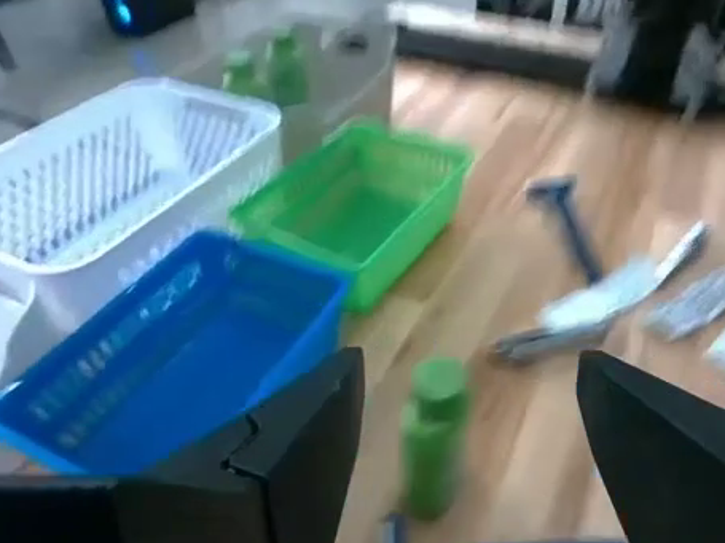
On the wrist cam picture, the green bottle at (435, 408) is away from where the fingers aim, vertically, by 5 cm down.
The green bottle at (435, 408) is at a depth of 19 cm.
